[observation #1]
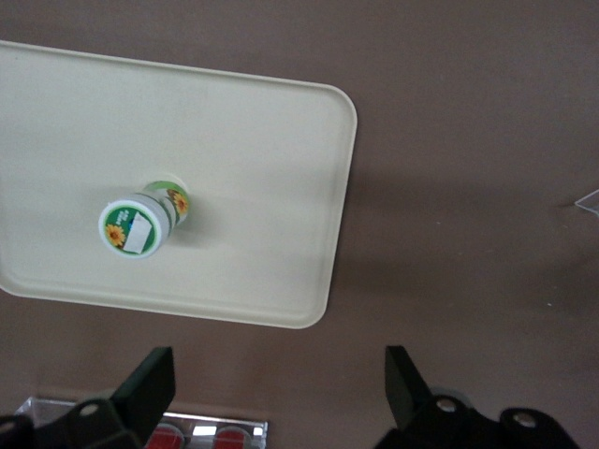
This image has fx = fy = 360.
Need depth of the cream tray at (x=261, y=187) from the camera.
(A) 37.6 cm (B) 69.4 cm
(A) 37.6 cm
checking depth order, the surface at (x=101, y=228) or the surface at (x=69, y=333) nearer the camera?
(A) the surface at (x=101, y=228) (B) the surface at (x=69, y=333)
(A) the surface at (x=101, y=228)
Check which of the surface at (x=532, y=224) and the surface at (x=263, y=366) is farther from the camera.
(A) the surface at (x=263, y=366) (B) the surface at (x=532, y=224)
(A) the surface at (x=263, y=366)
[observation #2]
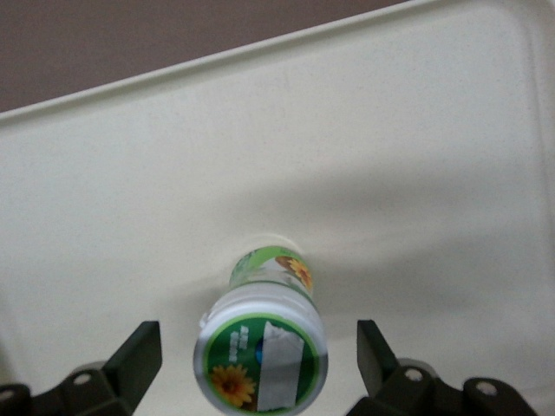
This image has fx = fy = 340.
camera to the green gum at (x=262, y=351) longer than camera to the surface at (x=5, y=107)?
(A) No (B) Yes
(A) No
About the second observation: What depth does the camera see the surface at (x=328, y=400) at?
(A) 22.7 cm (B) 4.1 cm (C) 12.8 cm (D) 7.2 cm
(A) 22.7 cm
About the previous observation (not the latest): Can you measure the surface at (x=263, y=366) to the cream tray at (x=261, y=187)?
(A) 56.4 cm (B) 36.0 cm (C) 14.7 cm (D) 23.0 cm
(D) 23.0 cm
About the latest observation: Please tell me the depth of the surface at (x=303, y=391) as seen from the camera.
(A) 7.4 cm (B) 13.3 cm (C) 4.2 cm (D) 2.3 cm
(B) 13.3 cm
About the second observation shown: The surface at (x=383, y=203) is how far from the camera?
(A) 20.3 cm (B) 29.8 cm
(A) 20.3 cm
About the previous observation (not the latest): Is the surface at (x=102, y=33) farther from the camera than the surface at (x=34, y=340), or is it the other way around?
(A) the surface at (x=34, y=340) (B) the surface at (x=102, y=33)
(A) the surface at (x=34, y=340)
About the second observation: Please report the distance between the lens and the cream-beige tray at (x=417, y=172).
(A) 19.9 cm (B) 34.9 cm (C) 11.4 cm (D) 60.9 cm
(A) 19.9 cm
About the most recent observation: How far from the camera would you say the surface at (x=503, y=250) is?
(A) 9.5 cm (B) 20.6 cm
(B) 20.6 cm
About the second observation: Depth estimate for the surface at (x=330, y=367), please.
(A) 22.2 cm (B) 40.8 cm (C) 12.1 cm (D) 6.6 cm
(A) 22.2 cm
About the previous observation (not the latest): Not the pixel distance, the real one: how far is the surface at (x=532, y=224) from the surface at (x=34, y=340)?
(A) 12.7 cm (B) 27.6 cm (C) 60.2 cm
(C) 60.2 cm
